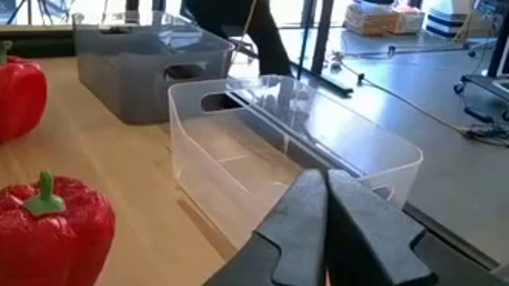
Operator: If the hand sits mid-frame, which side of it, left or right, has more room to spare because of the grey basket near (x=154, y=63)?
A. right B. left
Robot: A
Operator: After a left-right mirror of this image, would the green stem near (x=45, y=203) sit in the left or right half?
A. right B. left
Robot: A
